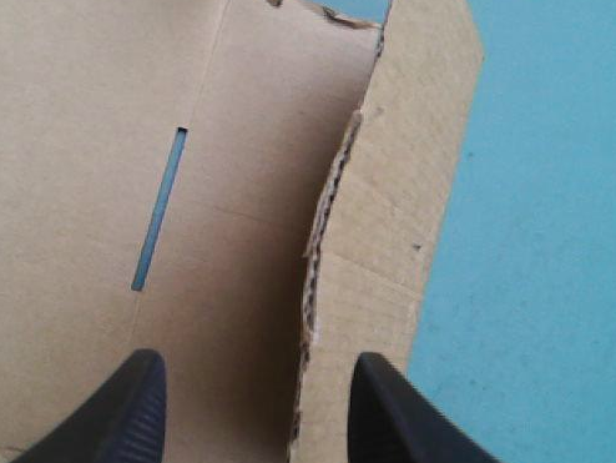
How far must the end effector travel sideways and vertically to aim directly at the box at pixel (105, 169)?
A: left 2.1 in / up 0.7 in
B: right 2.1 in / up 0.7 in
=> A
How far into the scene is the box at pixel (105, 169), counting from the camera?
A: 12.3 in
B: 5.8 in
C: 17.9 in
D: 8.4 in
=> D
